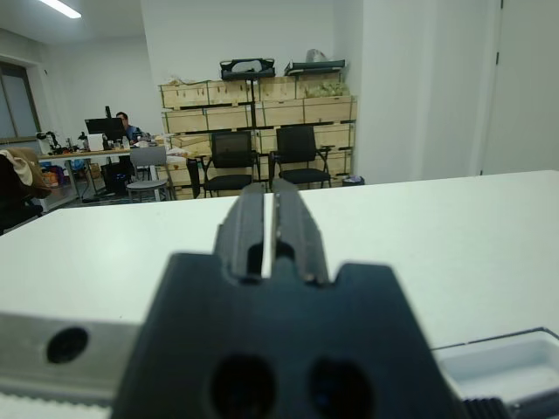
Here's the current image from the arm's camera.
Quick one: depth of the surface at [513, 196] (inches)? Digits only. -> 21.3
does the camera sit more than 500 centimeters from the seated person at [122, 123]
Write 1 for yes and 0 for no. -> 0
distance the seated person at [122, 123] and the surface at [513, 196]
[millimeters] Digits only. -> 3565
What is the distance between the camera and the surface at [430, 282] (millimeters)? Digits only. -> 284
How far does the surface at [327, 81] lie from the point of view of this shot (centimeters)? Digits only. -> 256.2
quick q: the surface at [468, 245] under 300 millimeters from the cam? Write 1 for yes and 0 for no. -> 0
